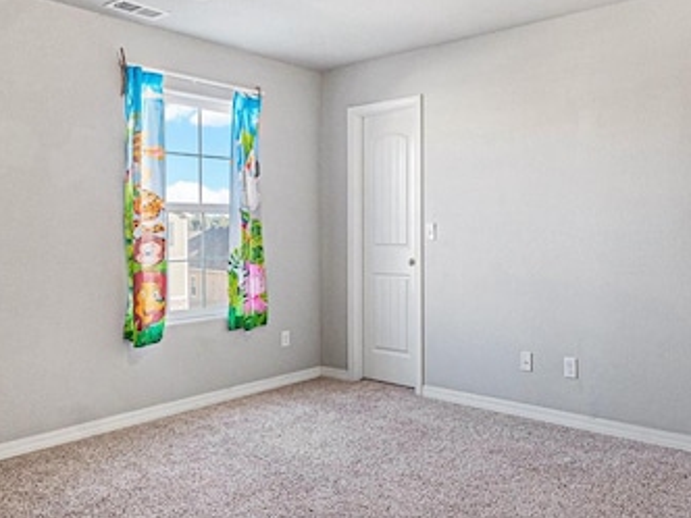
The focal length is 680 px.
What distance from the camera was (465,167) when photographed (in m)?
4.53

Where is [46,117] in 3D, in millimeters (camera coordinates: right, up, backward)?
(-1639, 794, -3976)

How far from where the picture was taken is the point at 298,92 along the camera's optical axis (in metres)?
5.33

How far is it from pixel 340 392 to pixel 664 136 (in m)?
2.84

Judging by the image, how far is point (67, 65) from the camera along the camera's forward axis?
4053 mm

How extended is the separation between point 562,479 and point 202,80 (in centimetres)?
338

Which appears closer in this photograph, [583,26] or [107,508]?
[107,508]

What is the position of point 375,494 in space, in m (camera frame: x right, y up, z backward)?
(0.15, -1.06, -3.08)

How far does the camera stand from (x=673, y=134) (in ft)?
11.5

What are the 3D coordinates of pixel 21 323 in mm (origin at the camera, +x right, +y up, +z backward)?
(-1728, -344, -3923)

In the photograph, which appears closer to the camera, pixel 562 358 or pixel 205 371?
pixel 562 358

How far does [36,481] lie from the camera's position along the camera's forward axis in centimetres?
346

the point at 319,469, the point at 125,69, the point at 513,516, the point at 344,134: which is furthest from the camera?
the point at 344,134

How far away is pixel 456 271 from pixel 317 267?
4.38 feet

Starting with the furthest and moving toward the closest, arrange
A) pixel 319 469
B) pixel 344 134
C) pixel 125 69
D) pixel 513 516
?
pixel 344 134
pixel 125 69
pixel 319 469
pixel 513 516

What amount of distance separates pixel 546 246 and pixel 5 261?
3.06 meters

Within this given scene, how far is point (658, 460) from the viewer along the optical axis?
332 centimetres

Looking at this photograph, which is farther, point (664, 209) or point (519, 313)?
point (519, 313)

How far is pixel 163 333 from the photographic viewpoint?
4480 millimetres

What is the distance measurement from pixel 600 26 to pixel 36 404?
3.85 meters

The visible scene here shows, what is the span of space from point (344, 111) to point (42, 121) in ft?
7.14

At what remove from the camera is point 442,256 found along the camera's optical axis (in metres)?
4.71

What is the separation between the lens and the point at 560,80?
3.97 m
